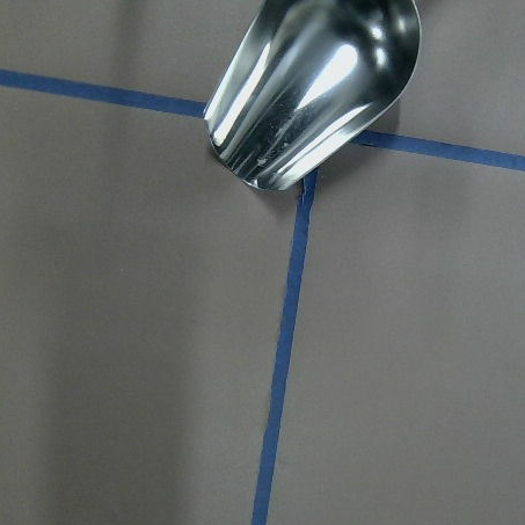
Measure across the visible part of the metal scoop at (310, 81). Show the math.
Actual span: about 9.7 cm
Endpoints: (239, 43), (378, 118)
Apparent span = sqrt((378 - 239)^2 + (118 - 43)^2) = 158 px
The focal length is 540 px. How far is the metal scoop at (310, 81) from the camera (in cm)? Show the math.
Distance = focal length * actual span / apparent span = 540 * 9.7 / 158 = 33.2 cm
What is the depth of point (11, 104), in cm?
34.0
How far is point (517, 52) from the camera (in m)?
0.37
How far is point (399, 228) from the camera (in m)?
0.36
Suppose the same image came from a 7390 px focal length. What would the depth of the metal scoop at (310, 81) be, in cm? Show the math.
Distance = focal length * actual span / apparent span = 7390 * 9.7 / 158 = 453.7 cm
